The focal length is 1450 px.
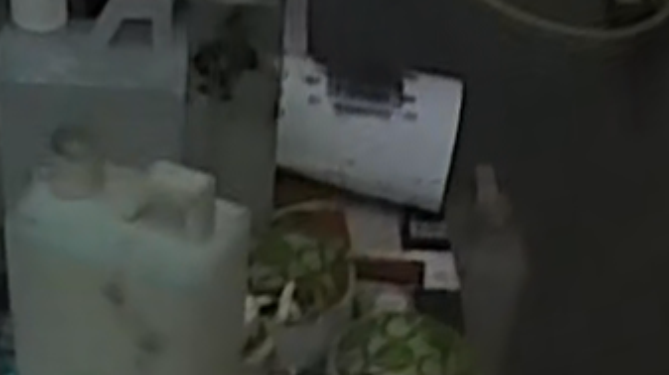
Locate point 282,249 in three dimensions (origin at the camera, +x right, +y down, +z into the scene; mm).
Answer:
(-30, 36, 842)

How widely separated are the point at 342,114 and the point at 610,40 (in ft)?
0.752

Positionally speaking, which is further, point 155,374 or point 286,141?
point 286,141

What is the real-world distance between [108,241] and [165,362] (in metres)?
0.062

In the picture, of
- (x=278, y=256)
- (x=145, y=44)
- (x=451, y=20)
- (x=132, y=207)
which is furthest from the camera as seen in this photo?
(x=451, y=20)

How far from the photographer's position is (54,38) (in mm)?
705

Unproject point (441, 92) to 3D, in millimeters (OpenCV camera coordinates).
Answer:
(67, -59, 901)

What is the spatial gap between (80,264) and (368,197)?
31.5 cm

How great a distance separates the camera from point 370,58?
92.2 centimetres

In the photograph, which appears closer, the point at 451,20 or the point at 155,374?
the point at 155,374

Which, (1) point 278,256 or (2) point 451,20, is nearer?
(1) point 278,256

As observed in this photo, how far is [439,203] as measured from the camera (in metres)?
0.920

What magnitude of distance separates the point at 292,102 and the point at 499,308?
209 mm

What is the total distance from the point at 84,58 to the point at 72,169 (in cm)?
10.4

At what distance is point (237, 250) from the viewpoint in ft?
2.063

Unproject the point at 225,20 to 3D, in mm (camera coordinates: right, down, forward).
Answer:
(-57, -88, 771)

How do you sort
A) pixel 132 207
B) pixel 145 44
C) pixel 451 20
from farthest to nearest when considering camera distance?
pixel 451 20 → pixel 145 44 → pixel 132 207

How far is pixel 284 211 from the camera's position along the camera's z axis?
89.5 cm

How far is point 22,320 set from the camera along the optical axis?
25.75 inches

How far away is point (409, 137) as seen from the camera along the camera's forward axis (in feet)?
2.933

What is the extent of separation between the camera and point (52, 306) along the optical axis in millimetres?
647

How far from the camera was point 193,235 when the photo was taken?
621mm

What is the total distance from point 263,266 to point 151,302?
0.222 meters
